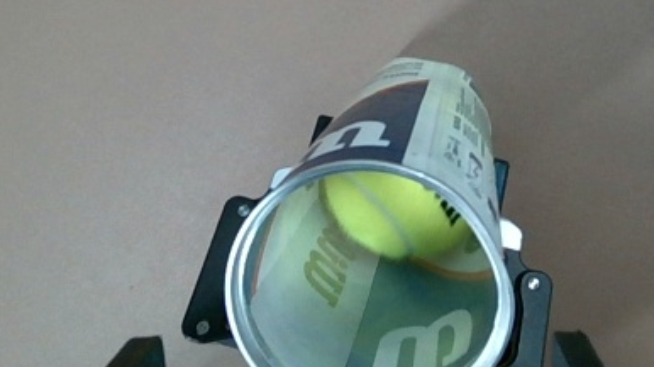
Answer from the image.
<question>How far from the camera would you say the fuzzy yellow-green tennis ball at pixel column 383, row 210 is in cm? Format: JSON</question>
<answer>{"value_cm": 23.1}</answer>
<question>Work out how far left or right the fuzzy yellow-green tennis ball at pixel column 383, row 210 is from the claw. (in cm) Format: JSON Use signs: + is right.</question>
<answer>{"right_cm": 0.4}</answer>
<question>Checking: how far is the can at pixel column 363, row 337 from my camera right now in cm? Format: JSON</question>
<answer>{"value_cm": 20.9}</answer>
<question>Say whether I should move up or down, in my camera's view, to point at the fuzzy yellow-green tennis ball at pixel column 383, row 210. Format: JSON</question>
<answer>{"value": "up"}</answer>
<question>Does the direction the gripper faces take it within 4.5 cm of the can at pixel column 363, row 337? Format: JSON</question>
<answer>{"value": true}</answer>
